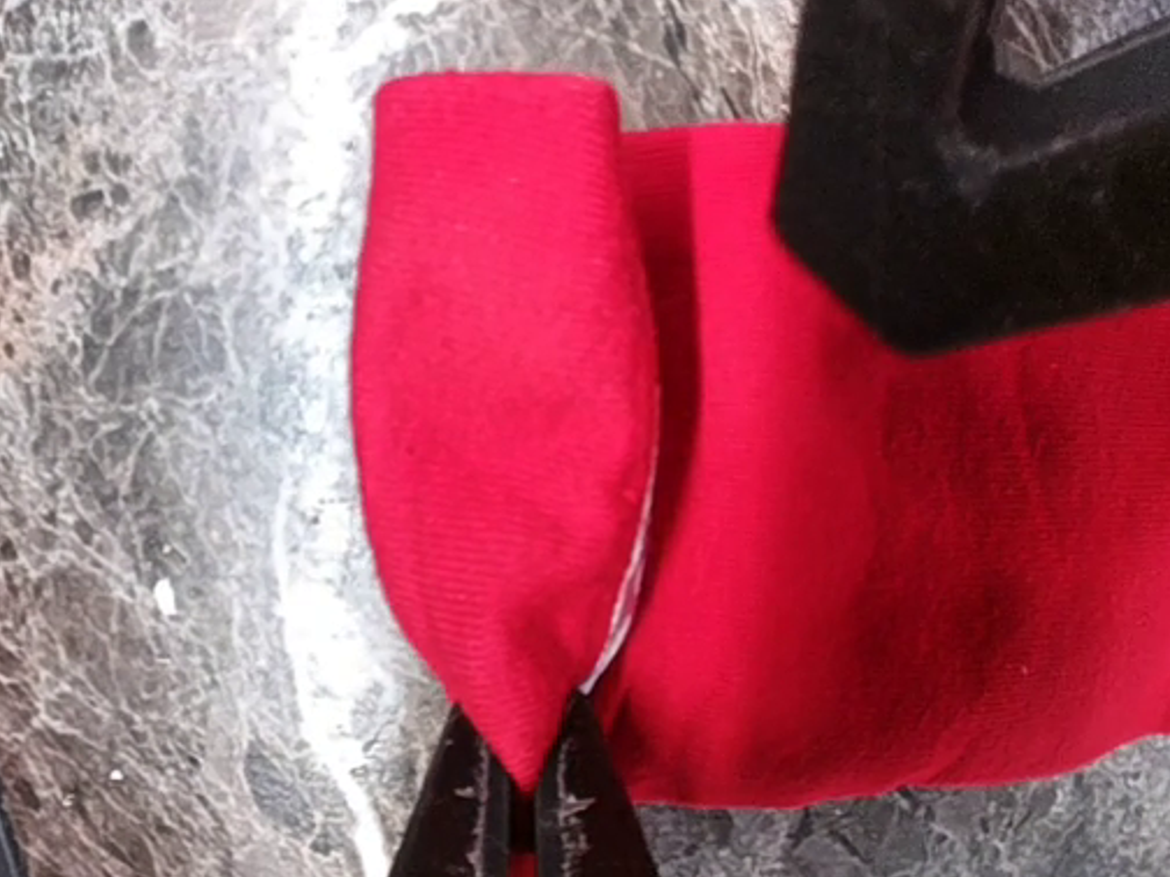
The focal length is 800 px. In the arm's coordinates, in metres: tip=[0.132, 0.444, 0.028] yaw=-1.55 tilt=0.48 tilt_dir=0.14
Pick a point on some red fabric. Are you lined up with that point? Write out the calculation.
Red fabric: pixel (980, 567)
Going straight down, the gripper lands at: (534, 681)
Error right in the image: about 0.053 m
Error up in the image: about 0.017 m
Image right, in the arm's axes = (cos(yaw), sin(yaw)) = (cos(-1.55), sin(-1.55)) = (0.021, -1.000)
Image up, in the arm's axes = (-sin(yaw), cos(yaw)) = (1.000, 0.021)
Move = error right * image right + error up * image up = 0.053 * (0.021, -1.000) + 0.017 * (1.000, 0.021) = (0.018, -0.053) m
Goal = tip + move = (0.132, 0.444) + (0.018, -0.053) = (0.150, 0.391) m
Length of the move = sqrt(0.018^2 + (-0.053)^2) = 0.056 m
Lined up (within 0.02 m)? 0.056 >= 0.02, so no
